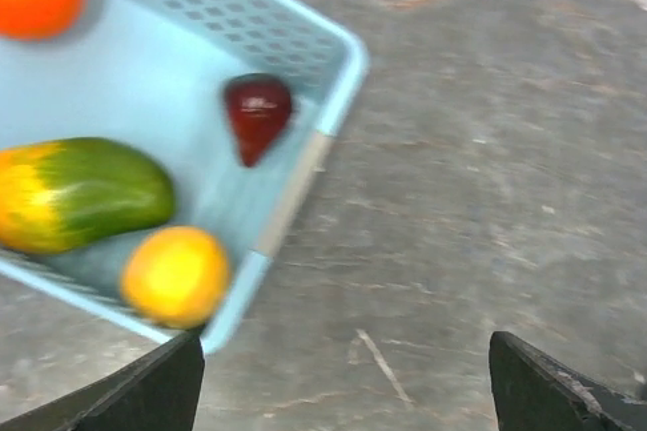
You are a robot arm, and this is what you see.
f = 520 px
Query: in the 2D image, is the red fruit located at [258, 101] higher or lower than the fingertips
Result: higher
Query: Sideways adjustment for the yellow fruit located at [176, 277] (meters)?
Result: 0.09 meters to the left
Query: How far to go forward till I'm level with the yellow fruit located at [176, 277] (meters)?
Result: 0.10 meters
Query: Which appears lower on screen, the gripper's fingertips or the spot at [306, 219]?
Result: the gripper's fingertips
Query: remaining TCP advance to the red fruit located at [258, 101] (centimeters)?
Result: 22 centimeters
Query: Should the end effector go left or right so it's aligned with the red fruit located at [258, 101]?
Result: left
